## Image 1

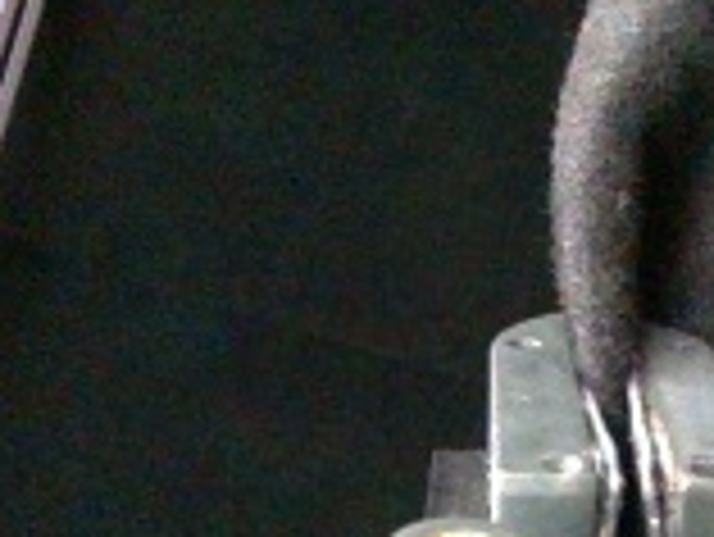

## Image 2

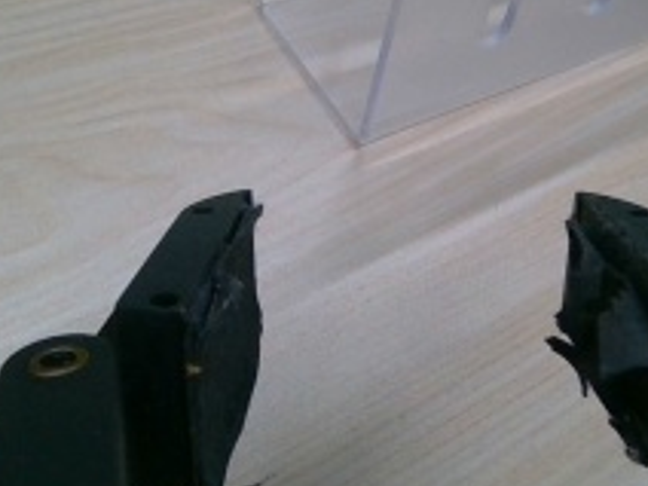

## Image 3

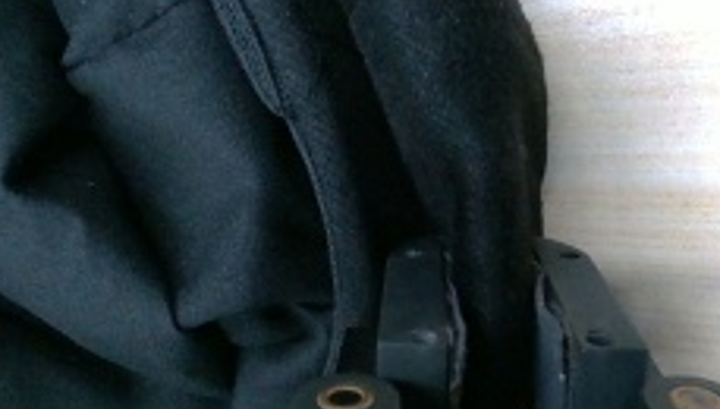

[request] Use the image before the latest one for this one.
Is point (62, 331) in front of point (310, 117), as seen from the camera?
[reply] yes
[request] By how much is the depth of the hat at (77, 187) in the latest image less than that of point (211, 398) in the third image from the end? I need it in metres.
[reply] 1.15 m
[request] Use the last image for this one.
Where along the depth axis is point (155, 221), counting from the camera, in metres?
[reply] about 0.10 m
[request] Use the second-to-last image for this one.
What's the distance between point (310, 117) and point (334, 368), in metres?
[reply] about 0.08 m
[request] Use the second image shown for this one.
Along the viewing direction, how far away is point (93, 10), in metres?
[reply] about 0.21 m
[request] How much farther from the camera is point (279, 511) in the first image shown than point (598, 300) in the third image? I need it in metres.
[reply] 1.23 m
